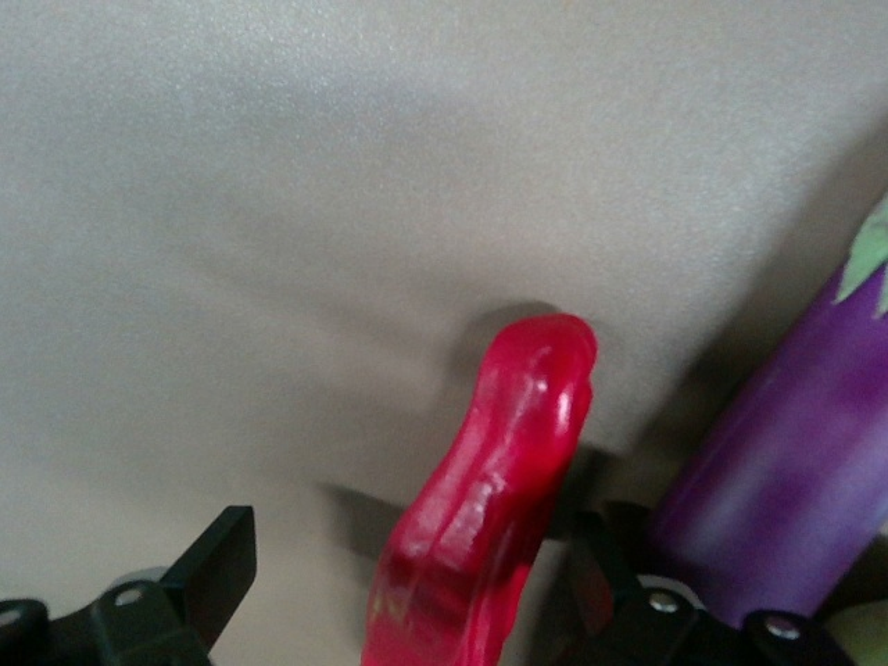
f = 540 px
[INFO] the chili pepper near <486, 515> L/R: right
